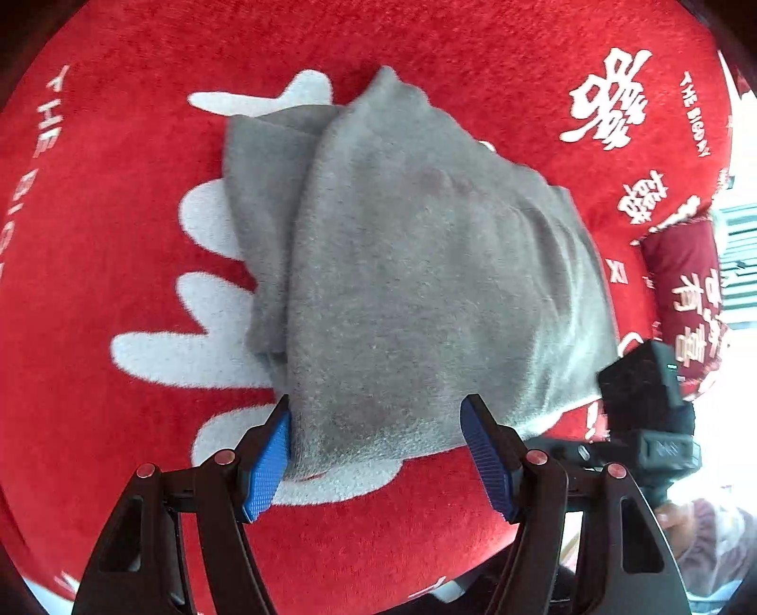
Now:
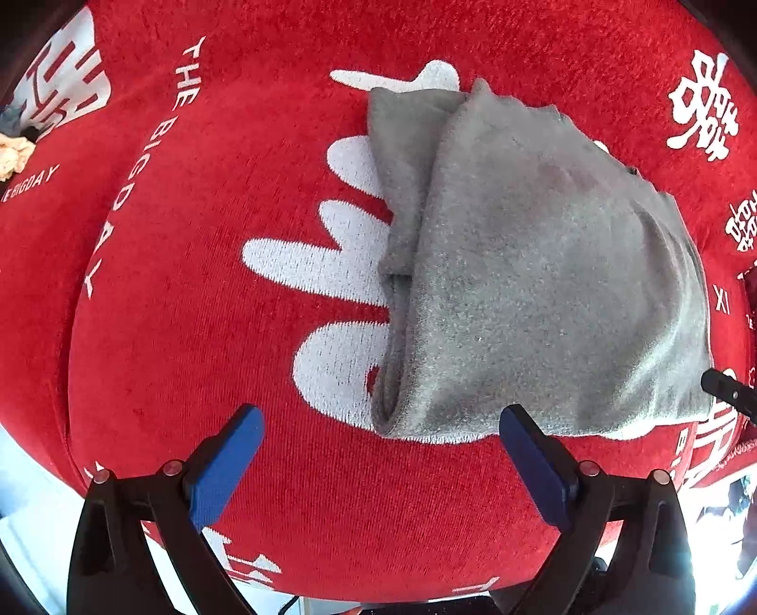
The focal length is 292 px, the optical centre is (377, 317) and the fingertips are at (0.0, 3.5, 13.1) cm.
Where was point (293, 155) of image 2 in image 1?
[148, 215]
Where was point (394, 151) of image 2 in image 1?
[252, 198]
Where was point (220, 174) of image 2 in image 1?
[78, 249]
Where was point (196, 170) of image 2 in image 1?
[55, 245]
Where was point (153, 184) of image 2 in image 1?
[19, 263]
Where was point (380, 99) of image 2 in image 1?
[239, 130]
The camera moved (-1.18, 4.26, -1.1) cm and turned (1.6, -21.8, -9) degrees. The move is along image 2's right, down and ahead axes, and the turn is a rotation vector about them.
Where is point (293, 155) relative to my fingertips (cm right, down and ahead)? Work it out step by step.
Match in image 1: (148, 215)
Lens distortion: noticeable, but triangulation still works here
With the camera's turn undone = (148, 215) rotated by (-1.6, 21.8, 9) degrees = (306, 220)
Shift in y = 220 - 155 = 65 px
Pixels from centre = 220 - 317 = -97 px
Depth = (focal length * move down - pixels from centre * move ahead) / shift = (292 * 4.26 - (-97) * (-1.1)) / 65 = (1243.92 - 106.7) / 65 = 1137.22 / 65 = 17.5 cm
Right of the camera ~ -5.9 cm
Down from the camera ~ -11.3 cm
Offset = (right, down, depth) - fingertips = (-5.9, -11.3, 17.5) - (0.0, 3.5, 13.1) = (-5.9, -14.8, 4.4) cm
Would the fingertips close on that exact spot? no
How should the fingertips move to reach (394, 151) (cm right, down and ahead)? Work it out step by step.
Match in image 1: (252, 198)
Lens distortion: too large to triangulate
Depth ~ 16.9 cm
Right of the camera ~ 1.1 cm
Down from the camera ~ -10.9 cm
Offset = (right, down, depth) - fingertips = (1.1, -10.9, 16.9) - (0.0, 3.5, 13.1) = (1.1, -14.4, 3.8) cm
Would the fingertips close on that exact spot? no
